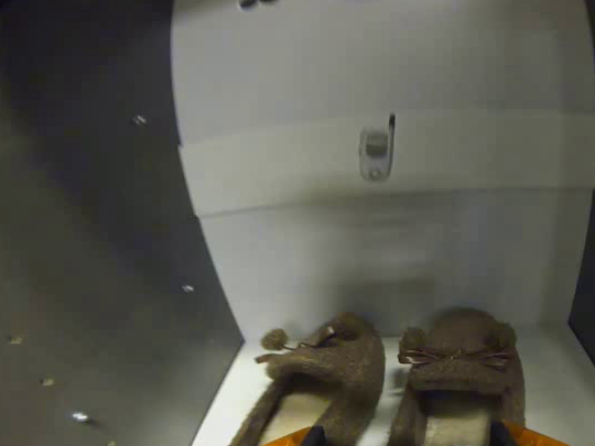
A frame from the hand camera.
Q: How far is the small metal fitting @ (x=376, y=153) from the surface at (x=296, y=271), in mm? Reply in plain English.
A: ~135mm
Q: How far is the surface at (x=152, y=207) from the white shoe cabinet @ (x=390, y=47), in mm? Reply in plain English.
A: ~217mm
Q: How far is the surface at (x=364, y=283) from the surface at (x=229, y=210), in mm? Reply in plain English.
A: ~138mm
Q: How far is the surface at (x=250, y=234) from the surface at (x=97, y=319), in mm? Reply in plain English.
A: ~157mm
